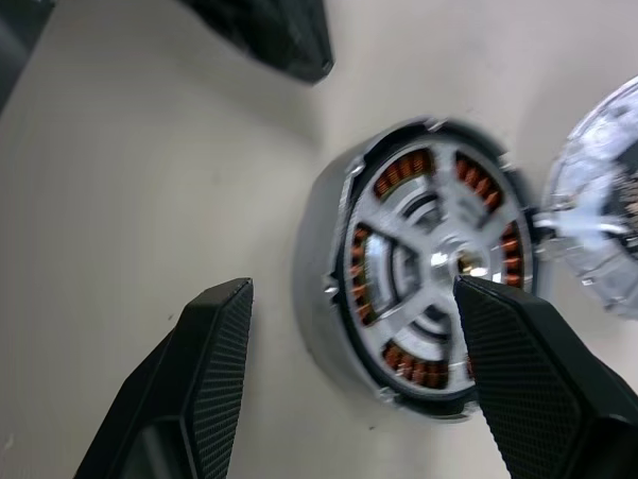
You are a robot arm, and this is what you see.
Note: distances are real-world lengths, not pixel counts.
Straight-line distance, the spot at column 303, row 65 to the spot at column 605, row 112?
4.2 inches.
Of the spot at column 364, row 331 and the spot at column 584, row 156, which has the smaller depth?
The spot at column 364, row 331.
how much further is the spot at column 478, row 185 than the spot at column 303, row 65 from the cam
1.3 inches.
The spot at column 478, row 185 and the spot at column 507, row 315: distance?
3.1 inches.
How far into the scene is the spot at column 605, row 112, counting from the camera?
5.6 inches.
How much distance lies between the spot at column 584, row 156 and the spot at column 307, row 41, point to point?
4.1 inches.
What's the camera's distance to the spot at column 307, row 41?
4.2 inches.
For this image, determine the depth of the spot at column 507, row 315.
3.0 inches.
